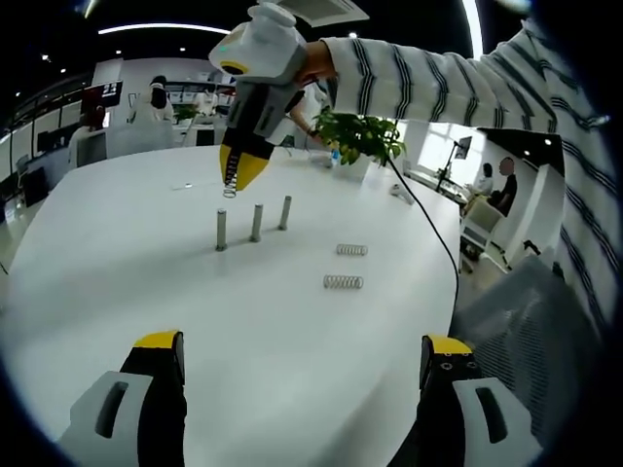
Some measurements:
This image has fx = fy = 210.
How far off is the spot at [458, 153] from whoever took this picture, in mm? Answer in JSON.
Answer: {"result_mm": 2122}
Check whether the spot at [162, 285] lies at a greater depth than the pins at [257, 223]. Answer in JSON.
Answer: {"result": false}
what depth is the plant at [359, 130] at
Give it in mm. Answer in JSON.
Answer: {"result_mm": 702}
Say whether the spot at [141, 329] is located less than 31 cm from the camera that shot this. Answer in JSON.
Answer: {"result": true}
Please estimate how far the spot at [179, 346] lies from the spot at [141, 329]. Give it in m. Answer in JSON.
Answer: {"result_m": 0.105}
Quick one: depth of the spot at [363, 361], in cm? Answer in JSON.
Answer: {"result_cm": 17.2}
